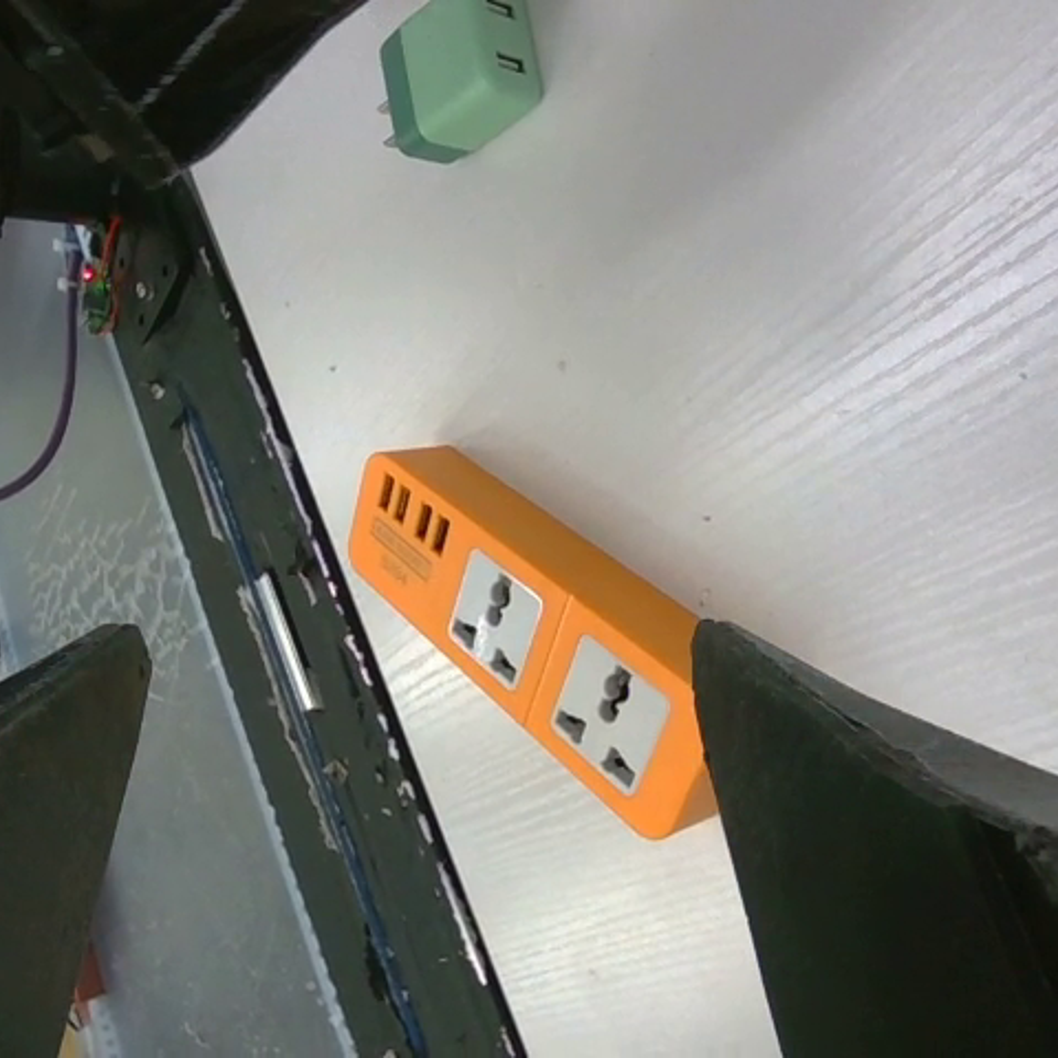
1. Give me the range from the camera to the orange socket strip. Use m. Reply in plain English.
The camera is separated from the orange socket strip by 0.275 metres.
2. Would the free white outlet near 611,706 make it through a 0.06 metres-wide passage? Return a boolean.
True
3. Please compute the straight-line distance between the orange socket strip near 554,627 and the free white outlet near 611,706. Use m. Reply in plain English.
Between the orange socket strip near 554,627 and the free white outlet near 611,706, the distance is 0.027 metres.
